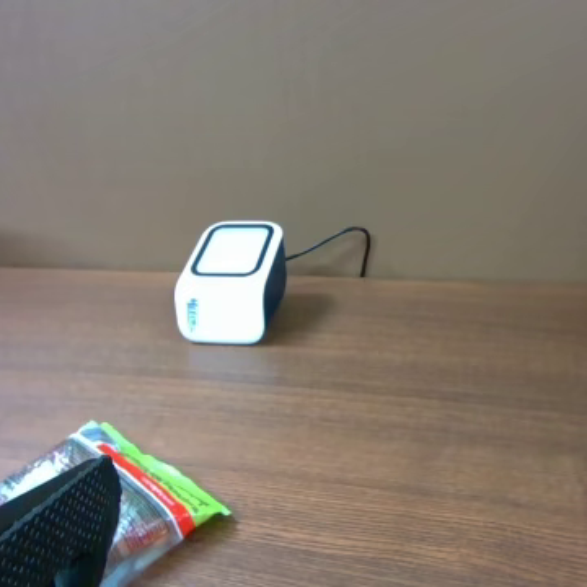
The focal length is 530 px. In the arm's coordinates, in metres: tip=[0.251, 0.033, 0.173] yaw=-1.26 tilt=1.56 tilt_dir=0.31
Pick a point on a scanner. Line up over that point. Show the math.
Scanner: at (232, 281)
Where the gripper would land: below the picture
Error right in the picture ≈ -0.141 m
Error up in the picture ≈ 0.384 m
Picture right, in the arm's axes = (cos(yaw), sin(yaw)) = (cos(-1.26), sin(-1.26)) = (0.306, -0.952)
Picture up, in the arm's axes = (-sin(yaw), cos(yaw)) = (0.952, 0.306)
Move = error right × picture right + error up × picture up = -0.141 × (0.306, -0.952) + 0.384 × (0.952, 0.306) = (0.322, 0.252) m
Goal = tip + move = (0.251, 0.033) + (0.322, 0.252) = (0.573, 0.285) m
Distance to move = √(0.322² + 0.252²) = 0.409 m
Lined up already (within 0.02 m)? 0.409 ≥ 0.02, so no
